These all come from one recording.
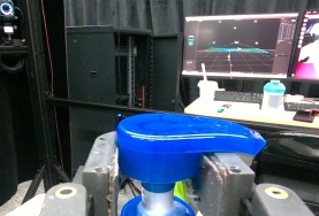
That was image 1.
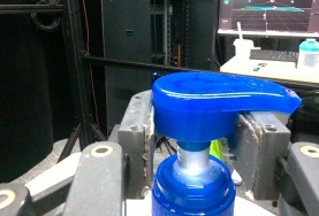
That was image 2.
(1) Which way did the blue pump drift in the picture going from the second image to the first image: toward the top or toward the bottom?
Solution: toward the bottom
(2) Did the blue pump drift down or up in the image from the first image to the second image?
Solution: up
